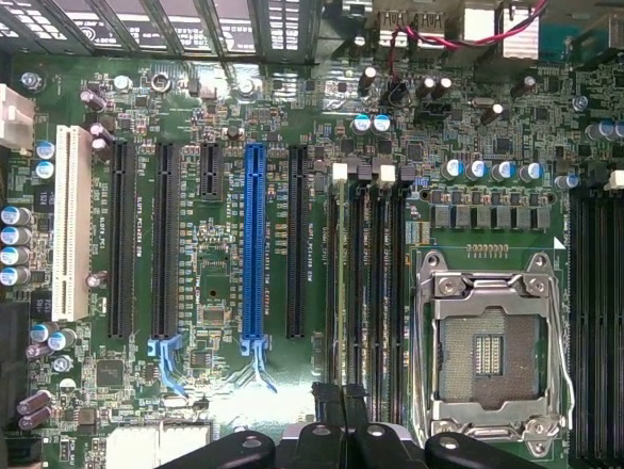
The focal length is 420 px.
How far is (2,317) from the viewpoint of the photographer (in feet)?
0.586

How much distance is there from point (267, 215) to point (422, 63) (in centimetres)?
10.9

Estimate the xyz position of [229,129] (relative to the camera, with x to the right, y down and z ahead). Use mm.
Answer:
(-40, -51, 205)

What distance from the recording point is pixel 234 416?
20.0cm

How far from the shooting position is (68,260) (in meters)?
0.186

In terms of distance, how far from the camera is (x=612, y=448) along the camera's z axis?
207 millimetres

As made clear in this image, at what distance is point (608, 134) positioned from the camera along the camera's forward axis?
8.42 inches

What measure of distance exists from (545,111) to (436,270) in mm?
102

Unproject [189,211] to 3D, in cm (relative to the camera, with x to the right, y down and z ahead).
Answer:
(-5.9, -1.1, 20.3)

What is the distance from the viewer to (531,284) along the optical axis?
20.6cm

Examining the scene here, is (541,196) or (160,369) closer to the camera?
(160,369)

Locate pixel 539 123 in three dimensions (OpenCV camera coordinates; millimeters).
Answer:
(118, -58, 215)

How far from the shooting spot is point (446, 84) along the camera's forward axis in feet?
0.653

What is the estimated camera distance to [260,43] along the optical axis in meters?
0.190

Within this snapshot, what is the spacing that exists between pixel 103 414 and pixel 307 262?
4.72 inches

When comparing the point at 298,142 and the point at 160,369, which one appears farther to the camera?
the point at 298,142

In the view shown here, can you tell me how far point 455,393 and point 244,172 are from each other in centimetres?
15.0

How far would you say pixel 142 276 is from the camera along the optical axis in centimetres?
20.0

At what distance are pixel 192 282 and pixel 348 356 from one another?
0.083m

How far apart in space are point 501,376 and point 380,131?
135mm
